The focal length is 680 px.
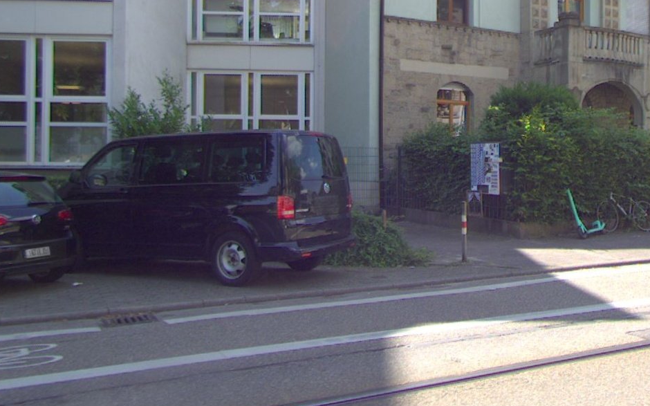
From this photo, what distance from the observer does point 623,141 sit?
14215 mm

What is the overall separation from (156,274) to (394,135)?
1056 centimetres

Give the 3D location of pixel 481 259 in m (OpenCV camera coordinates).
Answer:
(2.42, 0.82, 10.28)

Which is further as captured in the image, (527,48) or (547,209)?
(527,48)

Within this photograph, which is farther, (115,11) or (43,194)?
(115,11)

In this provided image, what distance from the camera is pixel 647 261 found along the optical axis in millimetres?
10243

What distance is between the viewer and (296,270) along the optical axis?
376 inches

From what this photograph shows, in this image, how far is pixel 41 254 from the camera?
8.64 m

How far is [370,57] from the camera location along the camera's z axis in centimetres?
1846

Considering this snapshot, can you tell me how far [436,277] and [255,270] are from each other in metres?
2.47

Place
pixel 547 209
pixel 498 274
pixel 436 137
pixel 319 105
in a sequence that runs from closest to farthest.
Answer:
pixel 498 274
pixel 547 209
pixel 436 137
pixel 319 105

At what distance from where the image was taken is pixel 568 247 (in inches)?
455

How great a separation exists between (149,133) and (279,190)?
7.28 meters

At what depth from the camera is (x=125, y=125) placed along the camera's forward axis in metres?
14.9

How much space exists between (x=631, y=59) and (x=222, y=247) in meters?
15.9

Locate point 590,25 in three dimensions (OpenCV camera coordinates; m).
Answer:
(7.84, -5.03, 19.08)

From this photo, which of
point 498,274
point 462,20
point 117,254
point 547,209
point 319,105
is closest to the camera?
point 498,274

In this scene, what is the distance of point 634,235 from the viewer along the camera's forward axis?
1264 centimetres

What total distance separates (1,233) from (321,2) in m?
14.6

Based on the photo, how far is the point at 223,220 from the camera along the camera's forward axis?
9.23 m

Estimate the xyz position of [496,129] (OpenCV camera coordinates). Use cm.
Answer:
(358, -146, 1377)

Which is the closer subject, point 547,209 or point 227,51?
point 547,209

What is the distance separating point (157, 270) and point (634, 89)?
16100mm
